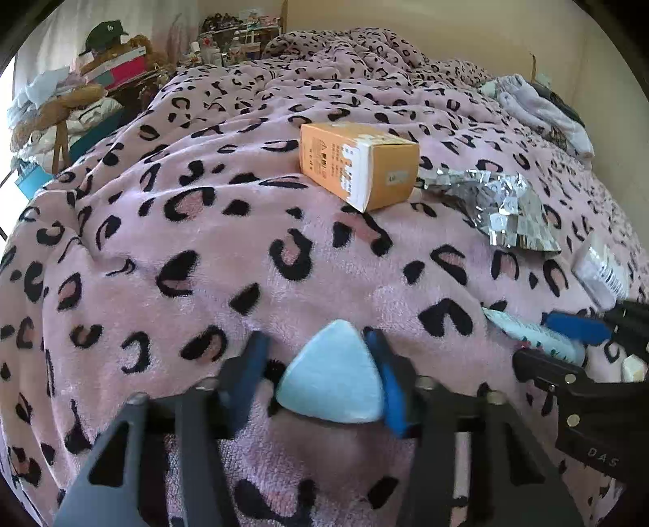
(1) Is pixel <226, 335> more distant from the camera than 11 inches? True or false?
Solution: false
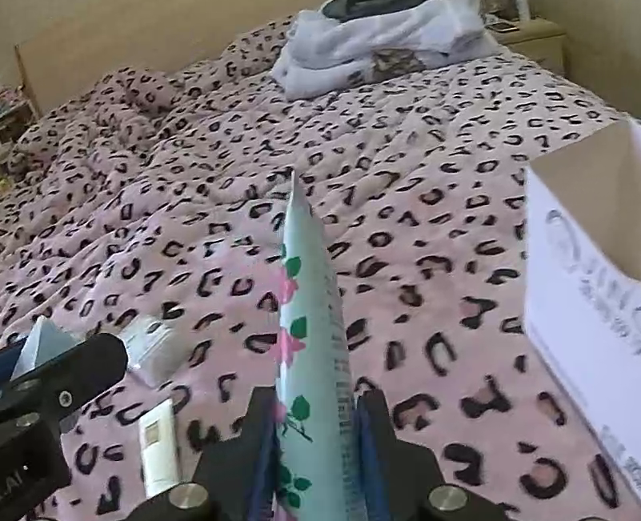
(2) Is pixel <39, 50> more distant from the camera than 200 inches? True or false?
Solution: false
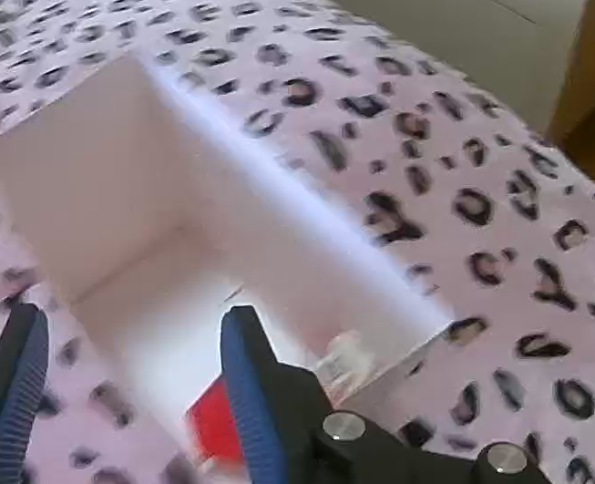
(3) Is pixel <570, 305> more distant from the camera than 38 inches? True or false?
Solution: false
